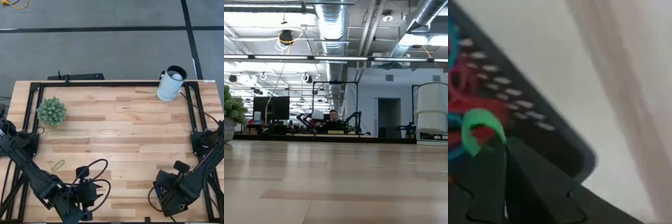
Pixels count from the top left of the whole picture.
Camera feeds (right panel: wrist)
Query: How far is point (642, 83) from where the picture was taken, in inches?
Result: about 8.5 in
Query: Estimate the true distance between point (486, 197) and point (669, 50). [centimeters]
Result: about 17.2 cm
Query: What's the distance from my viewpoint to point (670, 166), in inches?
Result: about 9.5 in
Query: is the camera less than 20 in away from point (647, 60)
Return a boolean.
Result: true
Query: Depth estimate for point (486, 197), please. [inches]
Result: about 2.7 in
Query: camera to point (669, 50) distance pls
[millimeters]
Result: about 216 mm
